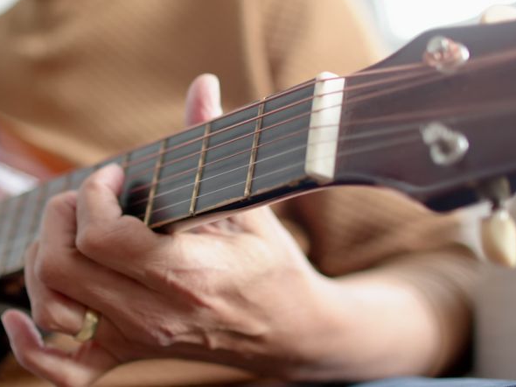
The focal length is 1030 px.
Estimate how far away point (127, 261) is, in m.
0.50
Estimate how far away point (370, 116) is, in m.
0.44
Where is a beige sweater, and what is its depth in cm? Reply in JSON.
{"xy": [149, 62], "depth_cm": 85.2}
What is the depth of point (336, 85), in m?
0.46
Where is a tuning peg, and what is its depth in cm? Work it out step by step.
Pixel: (498, 224)
Endpoints: (493, 179), (505, 266)
Apparent span = √((505 - 493)² + (266 - 179)²) = 88 px
Real span ≈ 3.5 cm
Depth = focal length × real span / apparent span = 1030 × 3.5 / 88 = 41.0 cm
